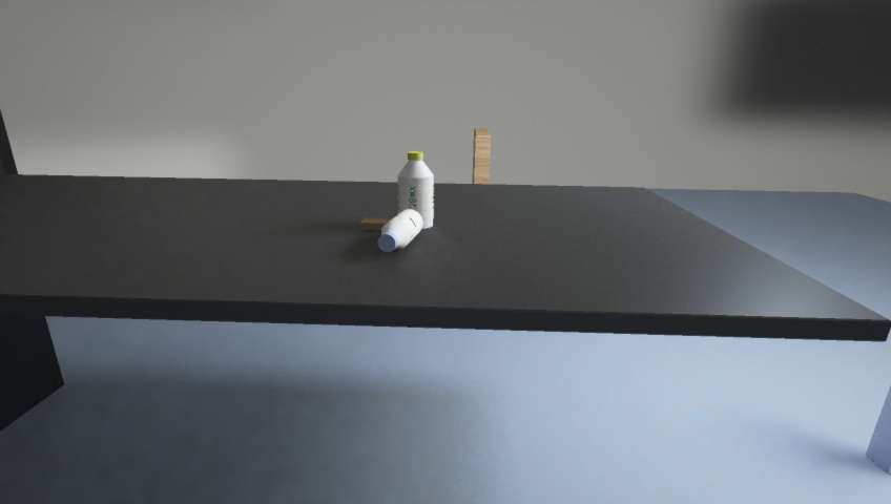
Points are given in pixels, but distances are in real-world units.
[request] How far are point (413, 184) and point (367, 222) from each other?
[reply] 0.115 m
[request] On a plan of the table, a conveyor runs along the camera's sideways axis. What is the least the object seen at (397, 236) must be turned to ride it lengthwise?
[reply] 78°
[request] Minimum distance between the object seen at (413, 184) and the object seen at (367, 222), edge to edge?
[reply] 0.012 m
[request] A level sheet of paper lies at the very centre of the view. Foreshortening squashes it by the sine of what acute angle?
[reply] 19°
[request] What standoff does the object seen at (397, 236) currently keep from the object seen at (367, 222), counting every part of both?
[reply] 0.027 m
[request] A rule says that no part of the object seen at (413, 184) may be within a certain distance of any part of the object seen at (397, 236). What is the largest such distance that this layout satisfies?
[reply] 0.042 m
